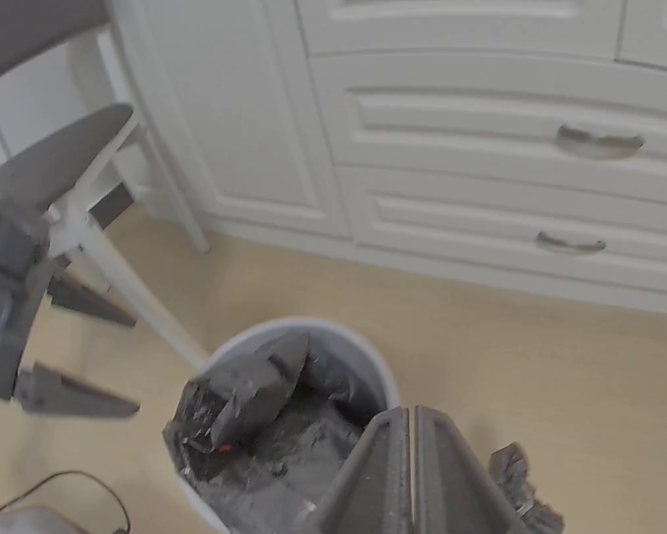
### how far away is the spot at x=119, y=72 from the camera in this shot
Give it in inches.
The camera is 22.4 inches from the spot at x=119, y=72.

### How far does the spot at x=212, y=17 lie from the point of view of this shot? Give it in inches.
The depth is 17.8 inches.

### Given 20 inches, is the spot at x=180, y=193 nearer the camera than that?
no

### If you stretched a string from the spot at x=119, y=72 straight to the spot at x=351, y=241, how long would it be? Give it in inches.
Estimated: 23.1 inches.

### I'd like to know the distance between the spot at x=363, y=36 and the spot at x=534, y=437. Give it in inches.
It's about 24.1 inches.

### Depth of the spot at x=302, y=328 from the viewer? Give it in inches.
It's about 15.3 inches away.

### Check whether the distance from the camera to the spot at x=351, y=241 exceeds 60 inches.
no

